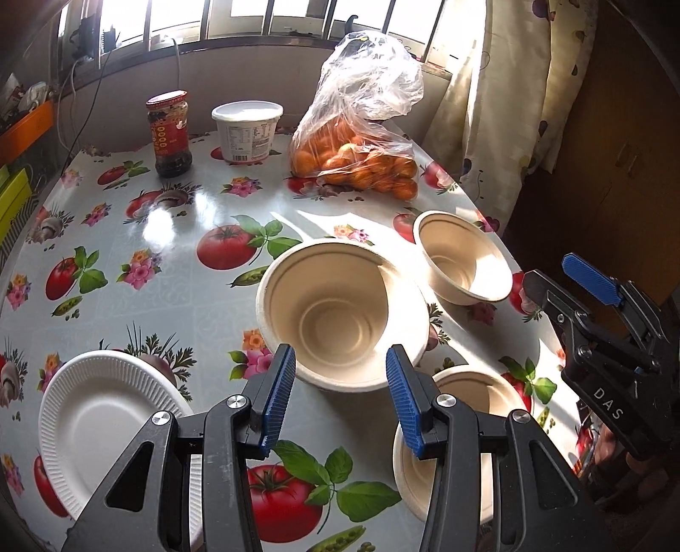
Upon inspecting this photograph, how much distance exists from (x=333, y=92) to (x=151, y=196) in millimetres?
304

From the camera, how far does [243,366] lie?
19.7cm

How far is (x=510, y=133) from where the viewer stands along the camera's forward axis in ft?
1.302

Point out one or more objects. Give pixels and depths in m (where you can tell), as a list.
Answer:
- white ridged plate (102, 416)
- white lidded tub (246, 131): 0.330 m
- dark jar (168, 136): 0.278 m

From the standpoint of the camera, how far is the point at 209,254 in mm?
257

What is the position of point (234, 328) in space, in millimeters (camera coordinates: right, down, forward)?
(-91, 38, 215)

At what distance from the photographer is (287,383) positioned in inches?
4.05

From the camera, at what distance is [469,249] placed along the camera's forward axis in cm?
30.5

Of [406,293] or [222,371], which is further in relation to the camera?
[406,293]

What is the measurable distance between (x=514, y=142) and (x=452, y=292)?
0.447 m

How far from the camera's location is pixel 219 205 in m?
0.306

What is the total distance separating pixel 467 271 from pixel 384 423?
0.215 m

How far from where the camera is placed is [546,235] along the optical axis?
2.407 ft

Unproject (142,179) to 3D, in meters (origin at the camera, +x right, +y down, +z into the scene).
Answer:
(-0.329, -0.178, 0.322)

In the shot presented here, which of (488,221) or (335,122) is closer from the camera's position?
(335,122)

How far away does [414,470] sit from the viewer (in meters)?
0.163

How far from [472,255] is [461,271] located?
28mm

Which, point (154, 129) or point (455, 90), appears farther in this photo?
point (455, 90)
